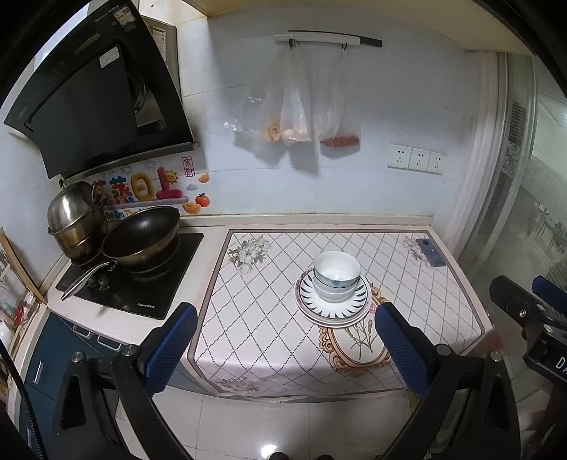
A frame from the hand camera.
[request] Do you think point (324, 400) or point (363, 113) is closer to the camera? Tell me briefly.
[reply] I'd say point (363, 113).
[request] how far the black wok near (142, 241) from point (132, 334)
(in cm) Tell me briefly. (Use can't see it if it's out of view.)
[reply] My estimate is 37.6 centimeters.
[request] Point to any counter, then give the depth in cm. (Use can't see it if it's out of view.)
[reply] (269, 283), 61.5 centimeters
